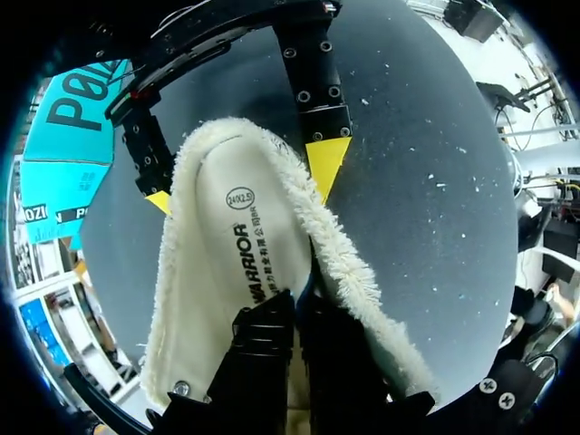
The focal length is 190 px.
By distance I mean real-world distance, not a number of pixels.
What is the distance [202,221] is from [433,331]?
18.9 cm

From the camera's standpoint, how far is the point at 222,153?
9.2 centimetres

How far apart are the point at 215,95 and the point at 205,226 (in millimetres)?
110

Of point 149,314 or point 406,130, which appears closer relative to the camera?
point 406,130

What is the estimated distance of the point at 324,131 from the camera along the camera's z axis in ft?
0.23

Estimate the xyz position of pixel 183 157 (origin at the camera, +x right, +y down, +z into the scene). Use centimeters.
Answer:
(-5.6, -3.3, 8.1)

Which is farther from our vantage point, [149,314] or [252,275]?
[149,314]

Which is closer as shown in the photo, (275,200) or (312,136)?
(312,136)

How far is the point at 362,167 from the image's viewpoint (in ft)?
0.36

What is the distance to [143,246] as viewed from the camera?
5.90 inches

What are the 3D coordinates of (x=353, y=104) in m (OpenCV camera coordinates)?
(0.038, -0.078, 0.105)

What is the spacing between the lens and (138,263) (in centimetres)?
15.5

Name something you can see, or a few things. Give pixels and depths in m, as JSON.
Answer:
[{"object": "insole", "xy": [245, 263], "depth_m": 0.100}]

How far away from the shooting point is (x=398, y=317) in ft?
0.37

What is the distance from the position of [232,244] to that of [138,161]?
7.3 centimetres

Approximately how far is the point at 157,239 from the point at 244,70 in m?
0.17

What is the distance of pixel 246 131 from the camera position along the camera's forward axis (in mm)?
86

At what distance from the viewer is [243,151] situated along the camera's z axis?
3.59 inches
